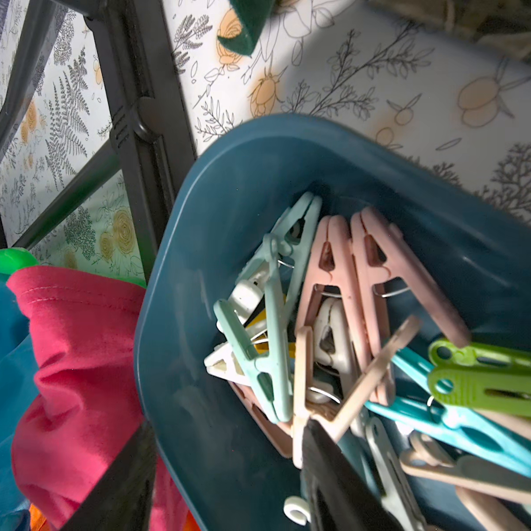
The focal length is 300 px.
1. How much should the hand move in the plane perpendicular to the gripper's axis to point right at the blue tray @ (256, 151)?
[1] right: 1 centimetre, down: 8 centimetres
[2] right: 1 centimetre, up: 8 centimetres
2
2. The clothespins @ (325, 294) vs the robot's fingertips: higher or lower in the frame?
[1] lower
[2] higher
2
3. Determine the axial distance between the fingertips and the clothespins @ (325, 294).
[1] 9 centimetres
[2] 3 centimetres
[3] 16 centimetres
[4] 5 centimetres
4
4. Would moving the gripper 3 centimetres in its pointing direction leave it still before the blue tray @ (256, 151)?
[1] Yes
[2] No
1
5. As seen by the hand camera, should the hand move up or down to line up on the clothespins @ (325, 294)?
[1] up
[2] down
1
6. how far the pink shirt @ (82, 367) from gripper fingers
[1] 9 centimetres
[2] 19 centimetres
1
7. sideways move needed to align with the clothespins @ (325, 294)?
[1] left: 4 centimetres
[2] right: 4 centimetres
2
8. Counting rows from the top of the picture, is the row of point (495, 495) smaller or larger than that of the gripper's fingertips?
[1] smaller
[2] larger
2
